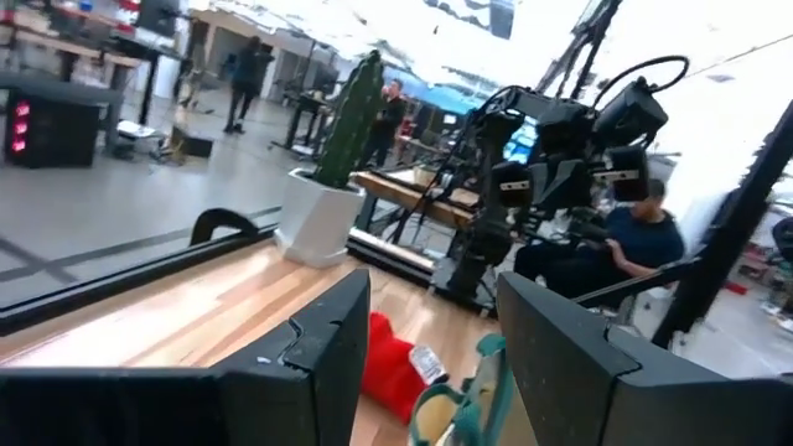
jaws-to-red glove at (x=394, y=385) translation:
left 1.5 centimetres / down 23.1 centimetres / forward 22.5 centimetres
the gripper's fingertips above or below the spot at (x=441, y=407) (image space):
above
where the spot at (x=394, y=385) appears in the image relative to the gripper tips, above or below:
below
